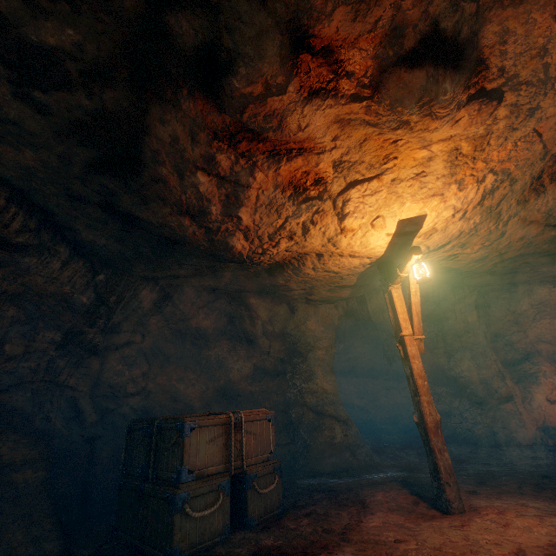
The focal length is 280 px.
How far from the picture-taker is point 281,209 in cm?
461

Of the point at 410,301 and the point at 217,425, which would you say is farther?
the point at 410,301

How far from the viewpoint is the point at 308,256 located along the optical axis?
6.23m

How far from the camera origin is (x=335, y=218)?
191 inches

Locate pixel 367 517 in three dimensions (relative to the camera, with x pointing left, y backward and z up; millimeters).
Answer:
(-1481, -4625, -3982)

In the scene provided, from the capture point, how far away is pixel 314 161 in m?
4.03

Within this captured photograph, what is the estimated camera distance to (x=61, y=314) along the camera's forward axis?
6332mm

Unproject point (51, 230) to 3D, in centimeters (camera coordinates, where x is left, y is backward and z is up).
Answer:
(420, -516, 88)

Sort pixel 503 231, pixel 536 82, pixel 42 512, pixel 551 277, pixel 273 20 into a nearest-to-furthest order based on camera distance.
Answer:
1. pixel 273 20
2. pixel 536 82
3. pixel 42 512
4. pixel 503 231
5. pixel 551 277

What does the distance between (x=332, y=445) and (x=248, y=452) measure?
4166 mm

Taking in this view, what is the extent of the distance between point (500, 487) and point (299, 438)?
16.7 feet

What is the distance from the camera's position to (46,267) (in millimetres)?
5449

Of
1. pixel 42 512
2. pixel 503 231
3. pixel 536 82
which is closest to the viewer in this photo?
pixel 536 82

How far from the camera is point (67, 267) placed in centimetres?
578

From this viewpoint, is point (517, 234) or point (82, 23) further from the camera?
point (517, 234)

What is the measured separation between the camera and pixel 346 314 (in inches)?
402

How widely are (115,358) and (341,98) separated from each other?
26.0 feet

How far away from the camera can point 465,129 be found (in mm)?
3793

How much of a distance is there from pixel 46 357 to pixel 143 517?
13.8ft

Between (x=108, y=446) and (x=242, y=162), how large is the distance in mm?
7312

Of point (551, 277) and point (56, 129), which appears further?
point (551, 277)

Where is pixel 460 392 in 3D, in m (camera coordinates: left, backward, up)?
(-7.09, -10.84, -4.45)

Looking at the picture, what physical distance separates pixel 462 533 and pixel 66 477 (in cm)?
715
